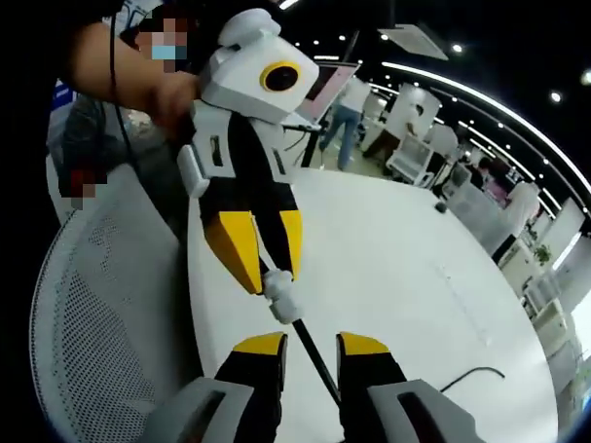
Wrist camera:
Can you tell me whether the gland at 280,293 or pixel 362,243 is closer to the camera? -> That would be the gland at 280,293.
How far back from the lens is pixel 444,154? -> I'd say 218.3 cm.
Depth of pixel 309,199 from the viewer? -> Depth: 53.1 cm.
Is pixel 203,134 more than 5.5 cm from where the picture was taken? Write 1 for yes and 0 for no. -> 1
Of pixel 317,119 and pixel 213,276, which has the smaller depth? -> pixel 213,276
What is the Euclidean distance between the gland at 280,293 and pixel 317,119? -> Just about 56.4 cm.
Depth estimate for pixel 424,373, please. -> 22.6 cm.
